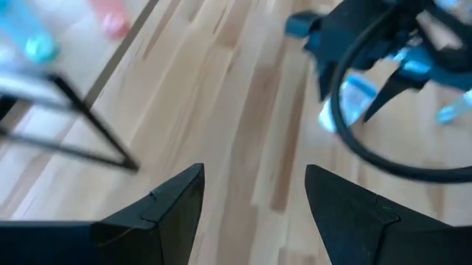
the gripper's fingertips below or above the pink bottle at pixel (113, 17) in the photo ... below
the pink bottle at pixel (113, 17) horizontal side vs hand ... left
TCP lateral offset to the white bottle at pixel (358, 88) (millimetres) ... 135 to the right
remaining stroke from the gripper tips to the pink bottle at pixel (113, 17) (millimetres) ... 126
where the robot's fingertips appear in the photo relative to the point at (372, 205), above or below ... above
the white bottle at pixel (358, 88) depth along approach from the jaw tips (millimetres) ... 194
